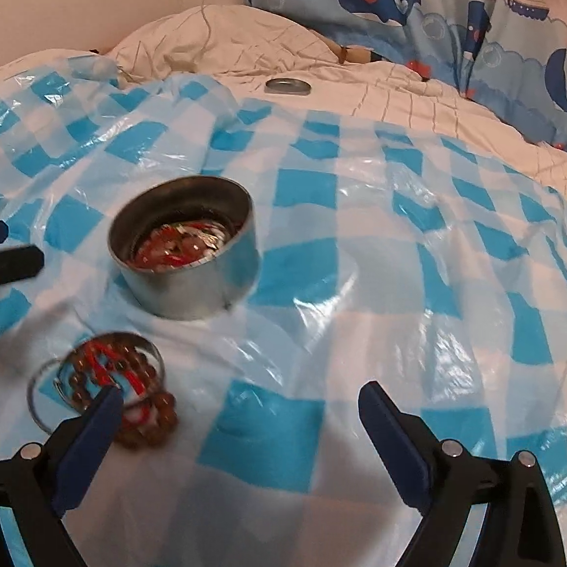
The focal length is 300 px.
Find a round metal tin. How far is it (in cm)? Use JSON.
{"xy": [186, 249], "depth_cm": 20.5}
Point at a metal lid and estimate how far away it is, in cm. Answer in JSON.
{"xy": [287, 85], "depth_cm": 53.6}
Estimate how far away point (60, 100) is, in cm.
33.7
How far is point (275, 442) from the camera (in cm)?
13.9
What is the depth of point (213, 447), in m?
0.135
